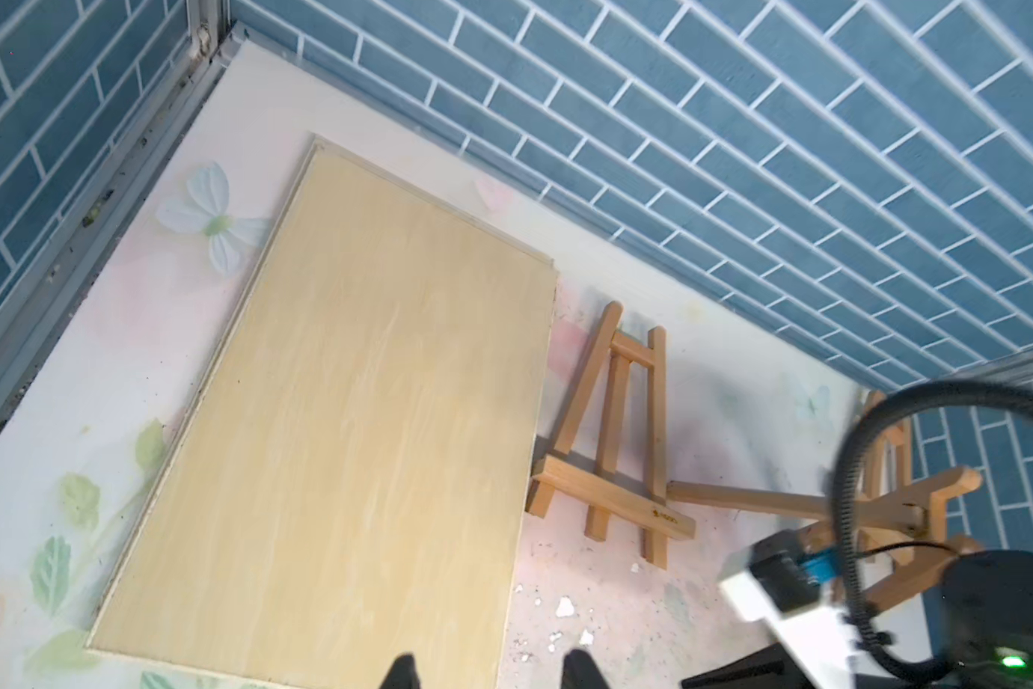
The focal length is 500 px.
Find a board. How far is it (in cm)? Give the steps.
Position in the image: (320, 552)
Endpoints: (287, 687), (386, 177)
Span in the image = √((386 − 287)² + (687 − 177)²) = 520 px
Actual span ≈ 46.9 cm
Depth = focal length × actual span / span in the image = 500 × 46.9 / 520 = 45.1 cm
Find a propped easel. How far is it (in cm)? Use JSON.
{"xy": [614, 349], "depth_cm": 63.0}
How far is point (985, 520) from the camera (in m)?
0.786
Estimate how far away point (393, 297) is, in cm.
52.4
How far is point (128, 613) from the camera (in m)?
0.353
